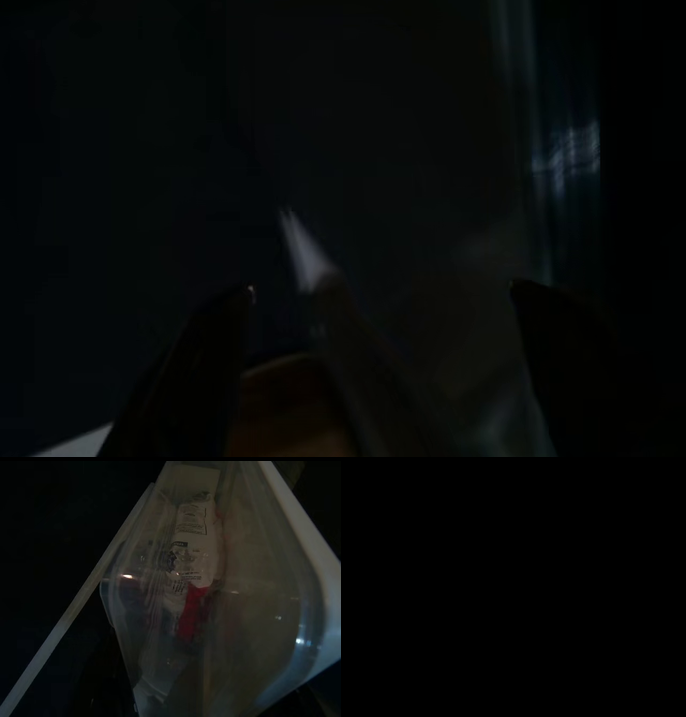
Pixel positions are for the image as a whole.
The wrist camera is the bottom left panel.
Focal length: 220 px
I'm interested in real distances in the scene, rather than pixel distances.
Q: The spot at [130, 702] to the spot at [330, 634], how far? Answer in a sentence.
A: A string stretched from the spot at [130, 702] to the spot at [330, 634] would measure 8.0 cm.
Q: Estimate the camera's range to the spot at [300, 666]. Answer in a sentence.
A: From the lens, the spot at [300, 666] is about 9.0 cm away.
Q: From this vantage point, how far off is the spot at [330, 634]? Answer in a sentence.
A: The camera's distance to the spot at [330, 634] comes out to 8.4 cm.
Q: Let me know the depth of the spot at [130, 702]. Answer in a sentence.
A: The camera sees the spot at [130, 702] at a depth of 7.6 cm.
